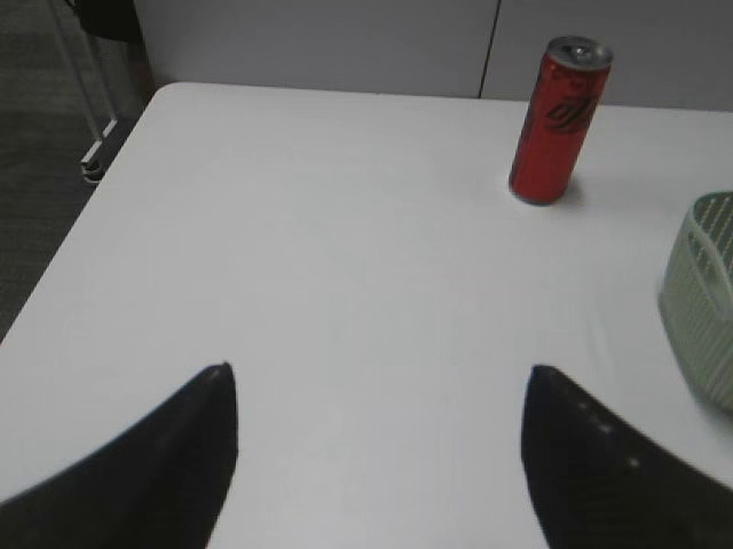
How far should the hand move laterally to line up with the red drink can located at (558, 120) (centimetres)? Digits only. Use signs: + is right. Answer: +16
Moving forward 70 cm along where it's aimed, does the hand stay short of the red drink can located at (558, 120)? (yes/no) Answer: no
